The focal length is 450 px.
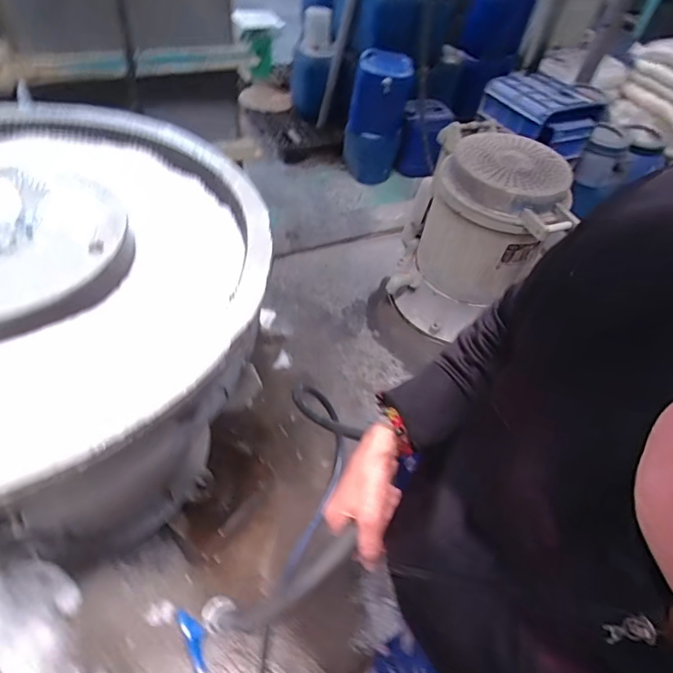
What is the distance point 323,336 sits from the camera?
1.97m

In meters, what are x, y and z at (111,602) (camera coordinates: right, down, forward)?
(-0.601, 0.712, 1.196)

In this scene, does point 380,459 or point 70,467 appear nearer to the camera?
point 380,459

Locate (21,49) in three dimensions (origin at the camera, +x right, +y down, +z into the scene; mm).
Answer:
(-1085, -989, 1541)

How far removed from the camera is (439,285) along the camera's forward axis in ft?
6.09

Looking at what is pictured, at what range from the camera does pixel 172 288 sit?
1.04 m

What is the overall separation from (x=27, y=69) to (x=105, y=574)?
168.2 centimetres

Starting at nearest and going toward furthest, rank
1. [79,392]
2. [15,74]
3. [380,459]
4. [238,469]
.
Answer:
[380,459] → [79,392] → [238,469] → [15,74]

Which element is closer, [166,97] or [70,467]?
[70,467]

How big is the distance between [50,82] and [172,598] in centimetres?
176.2

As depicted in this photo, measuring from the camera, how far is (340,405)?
1688 millimetres

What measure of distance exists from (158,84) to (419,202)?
1.19 metres

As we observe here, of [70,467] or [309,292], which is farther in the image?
[309,292]

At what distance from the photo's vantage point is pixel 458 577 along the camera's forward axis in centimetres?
31.0

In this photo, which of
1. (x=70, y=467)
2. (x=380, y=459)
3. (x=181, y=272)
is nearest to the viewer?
(x=380, y=459)

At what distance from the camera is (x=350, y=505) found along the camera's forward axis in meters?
0.42

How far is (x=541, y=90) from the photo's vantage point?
217.9 centimetres

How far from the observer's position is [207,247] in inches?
40.60

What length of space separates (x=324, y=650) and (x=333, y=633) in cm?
4.5

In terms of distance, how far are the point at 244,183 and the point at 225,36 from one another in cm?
133.7

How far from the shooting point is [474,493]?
1.065ft

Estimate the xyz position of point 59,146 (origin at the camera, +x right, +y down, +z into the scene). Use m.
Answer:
(-0.675, -0.463, 1.087)

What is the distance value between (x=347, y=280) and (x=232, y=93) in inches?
37.84
